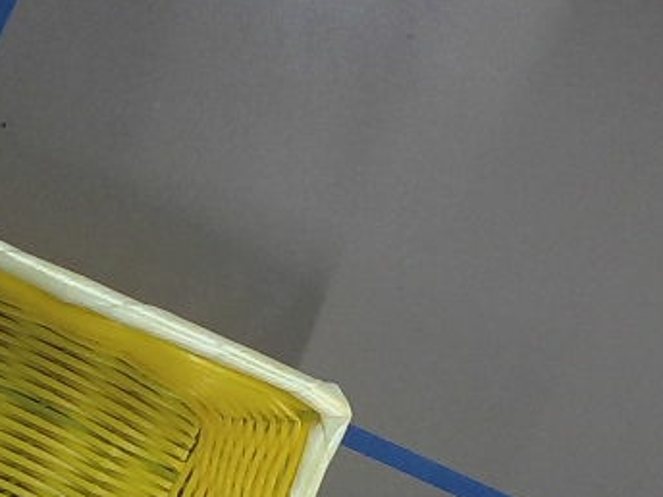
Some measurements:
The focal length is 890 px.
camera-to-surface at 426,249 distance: 40 centimetres
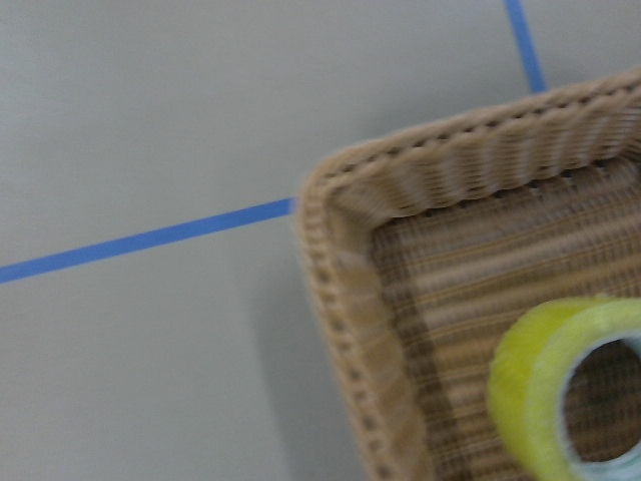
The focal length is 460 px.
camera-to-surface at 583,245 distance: 29 centimetres
